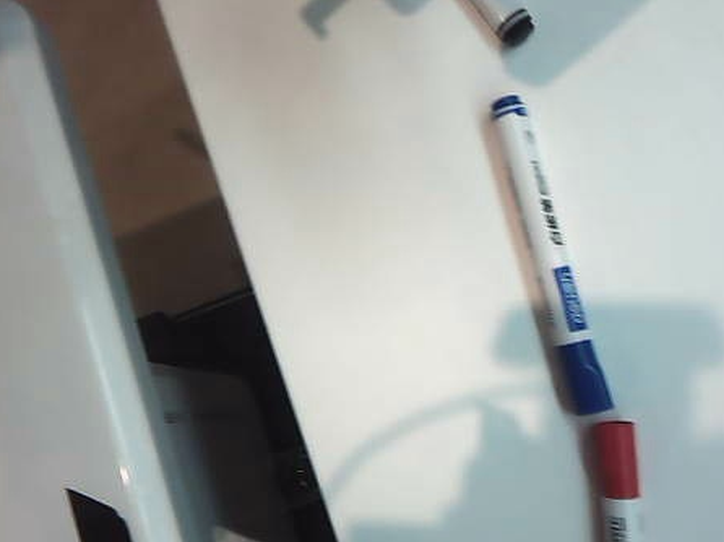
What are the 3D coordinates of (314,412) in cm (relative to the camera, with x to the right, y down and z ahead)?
(-2.3, 6.8, 34.9)

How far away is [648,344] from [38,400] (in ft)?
0.980

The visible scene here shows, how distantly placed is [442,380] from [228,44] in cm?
20.0

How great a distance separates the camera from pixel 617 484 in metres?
0.309

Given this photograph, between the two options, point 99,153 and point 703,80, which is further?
point 99,153

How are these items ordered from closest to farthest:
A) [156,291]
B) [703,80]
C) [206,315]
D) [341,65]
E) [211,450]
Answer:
[703,80] → [341,65] → [211,450] → [206,315] → [156,291]

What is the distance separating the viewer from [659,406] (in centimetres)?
32.3

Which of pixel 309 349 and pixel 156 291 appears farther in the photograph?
pixel 156 291

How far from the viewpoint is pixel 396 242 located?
1.154 feet

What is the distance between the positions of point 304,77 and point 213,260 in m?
0.805

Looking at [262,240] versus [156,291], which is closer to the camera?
[262,240]

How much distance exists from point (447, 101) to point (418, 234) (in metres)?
0.064

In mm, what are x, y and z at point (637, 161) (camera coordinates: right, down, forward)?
(121, -48, 336)

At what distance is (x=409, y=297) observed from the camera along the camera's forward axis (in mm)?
348

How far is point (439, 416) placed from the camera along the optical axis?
33.9cm

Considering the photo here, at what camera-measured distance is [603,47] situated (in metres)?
0.345

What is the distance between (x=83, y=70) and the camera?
48.59 inches

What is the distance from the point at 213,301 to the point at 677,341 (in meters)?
0.847

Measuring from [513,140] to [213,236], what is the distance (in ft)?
2.853

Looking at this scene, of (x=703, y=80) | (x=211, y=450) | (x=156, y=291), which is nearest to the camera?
(x=703, y=80)

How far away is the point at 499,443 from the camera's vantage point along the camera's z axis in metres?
0.333

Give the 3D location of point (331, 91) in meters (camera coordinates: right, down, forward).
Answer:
(-0.015, -0.088, 0.366)

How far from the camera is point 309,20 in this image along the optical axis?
373 mm
